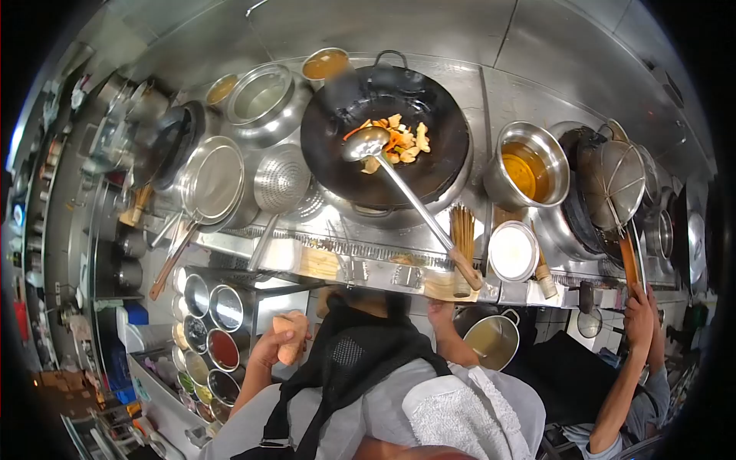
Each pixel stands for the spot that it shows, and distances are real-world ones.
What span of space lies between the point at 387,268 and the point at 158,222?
1.159 metres

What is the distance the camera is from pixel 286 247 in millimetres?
677

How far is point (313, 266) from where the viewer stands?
71.4 centimetres

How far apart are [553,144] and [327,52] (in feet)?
2.908

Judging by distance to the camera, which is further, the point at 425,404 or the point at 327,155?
the point at 327,155

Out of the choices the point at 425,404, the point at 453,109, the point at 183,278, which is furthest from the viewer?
the point at 183,278

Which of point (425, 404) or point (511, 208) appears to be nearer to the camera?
point (425, 404)

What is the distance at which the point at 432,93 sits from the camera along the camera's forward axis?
597 mm

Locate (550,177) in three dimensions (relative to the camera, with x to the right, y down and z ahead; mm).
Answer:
(558, -165, 527)

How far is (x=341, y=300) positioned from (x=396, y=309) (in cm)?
35.2

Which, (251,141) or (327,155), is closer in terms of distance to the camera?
(327,155)

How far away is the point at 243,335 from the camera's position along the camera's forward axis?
2.391 ft

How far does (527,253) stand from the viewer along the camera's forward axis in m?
0.574

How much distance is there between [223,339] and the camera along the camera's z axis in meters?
0.653

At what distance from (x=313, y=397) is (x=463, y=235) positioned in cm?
57.9

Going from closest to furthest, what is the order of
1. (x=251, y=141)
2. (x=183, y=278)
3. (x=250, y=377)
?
1. (x=250, y=377)
2. (x=183, y=278)
3. (x=251, y=141)

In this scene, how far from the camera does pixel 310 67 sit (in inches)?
30.37

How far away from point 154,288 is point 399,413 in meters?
0.858

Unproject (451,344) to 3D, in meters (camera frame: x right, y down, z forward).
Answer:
(0.221, 0.281, 0.520)

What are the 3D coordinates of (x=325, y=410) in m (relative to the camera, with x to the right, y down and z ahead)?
(-0.038, 0.179, 0.187)

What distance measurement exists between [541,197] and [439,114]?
38.9cm

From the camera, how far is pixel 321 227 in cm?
78.7

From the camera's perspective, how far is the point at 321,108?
58.5 centimetres
